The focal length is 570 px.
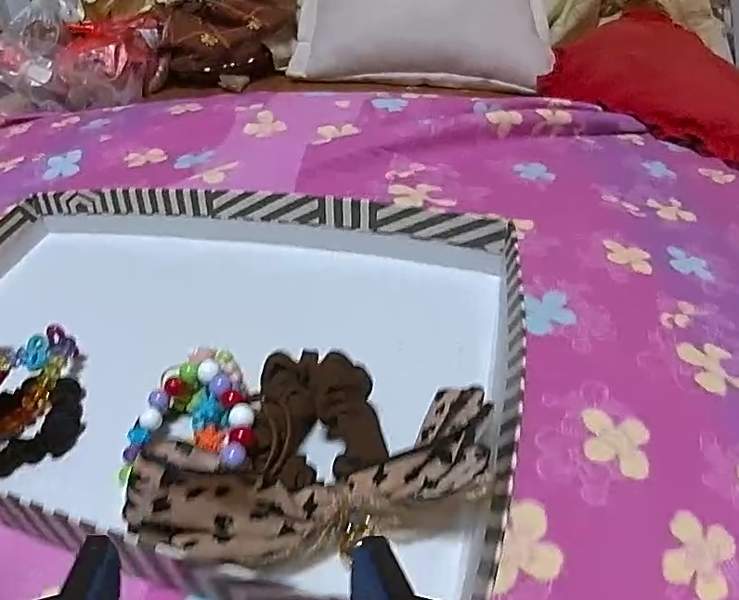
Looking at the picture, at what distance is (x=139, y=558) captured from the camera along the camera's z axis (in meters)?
0.16

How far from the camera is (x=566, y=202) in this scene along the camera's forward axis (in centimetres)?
42.8

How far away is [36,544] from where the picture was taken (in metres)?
0.18

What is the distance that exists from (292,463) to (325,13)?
0.83 meters

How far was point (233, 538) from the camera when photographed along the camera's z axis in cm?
16.3

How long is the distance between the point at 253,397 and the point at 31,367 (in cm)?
12.6

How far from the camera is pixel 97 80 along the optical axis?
76.3 centimetres

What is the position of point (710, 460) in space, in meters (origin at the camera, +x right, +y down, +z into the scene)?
(0.166, 0.063, 0.229)

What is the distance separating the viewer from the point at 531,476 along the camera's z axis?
0.725ft

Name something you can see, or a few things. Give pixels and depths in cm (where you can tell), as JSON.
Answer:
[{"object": "brown scrunchie", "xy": [314, 388], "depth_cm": 22.5}, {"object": "bead bracelet", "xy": [192, 411]}, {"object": "striped-rimmed white tray", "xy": [183, 204], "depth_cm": 34.7}, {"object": "black scrunchie", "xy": [34, 444], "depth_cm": 21.3}, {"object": "leopard-print bow", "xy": [282, 500], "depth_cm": 17.1}]

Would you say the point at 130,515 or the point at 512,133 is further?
the point at 512,133

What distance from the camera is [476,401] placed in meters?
0.22

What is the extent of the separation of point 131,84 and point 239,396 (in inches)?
28.64

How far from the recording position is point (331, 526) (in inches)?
7.10

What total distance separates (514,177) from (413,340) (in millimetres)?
234

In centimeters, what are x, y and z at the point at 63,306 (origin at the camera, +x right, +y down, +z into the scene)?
(-17.9, 0.0, 30.5)

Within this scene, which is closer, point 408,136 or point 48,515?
point 48,515

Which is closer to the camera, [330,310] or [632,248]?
[330,310]
